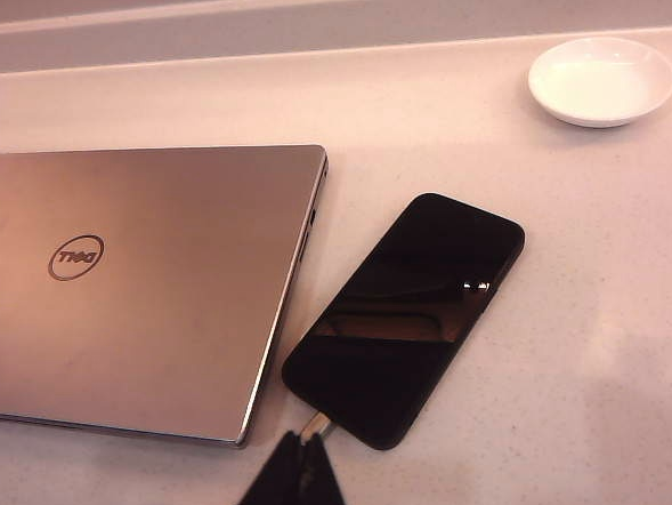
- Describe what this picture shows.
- A closed Dell laptop, a black phone and a small white dish sit on a pale speckled surface, with dark gripper tips at the bottom edge.
- Give me the depth of the point at (623, 160). [cm] Tell me briefly.
- Estimated at 35.7cm.
- What's the camera's distance to the flat black phone at (405, 317), in cm? Tell me briefly.
- It's roughly 30.4cm from the lens.
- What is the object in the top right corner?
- It is a small, shallow white dish.
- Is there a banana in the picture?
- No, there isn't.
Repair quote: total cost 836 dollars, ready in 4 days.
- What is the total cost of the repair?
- 836 dollars
- How far away from the viewer does the white dish at (600, 79) sit, in cm? Tell me briefly.
- Approximately 40.5cm.
